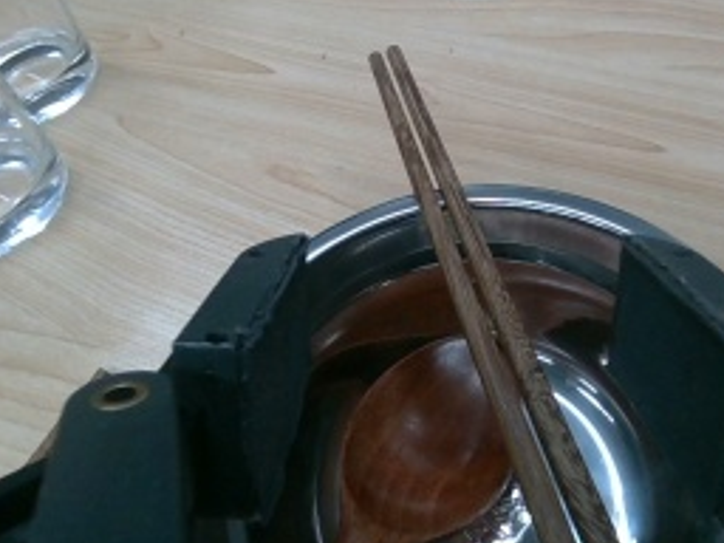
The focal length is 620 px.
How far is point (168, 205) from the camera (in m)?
0.25
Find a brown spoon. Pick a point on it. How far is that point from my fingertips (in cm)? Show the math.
Where the fingertips would meet: at (459, 276), depth ≈ 11.2 cm
Brown spoon: at (422, 445), depth ≈ 15.1 cm
Forward = object depth − fingertip depth = 15.1 − 11.2 = 3.9 cm
Right of the fingertips ≈ -0.6 cm
Down from the fingertips ≈ 4.4 cm
Distance = √(forward² + right² + down²) = √(3.9² + (-0.6)² + 4.4²) = 5.9 cm
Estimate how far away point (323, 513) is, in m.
0.15
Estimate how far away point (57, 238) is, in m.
0.24
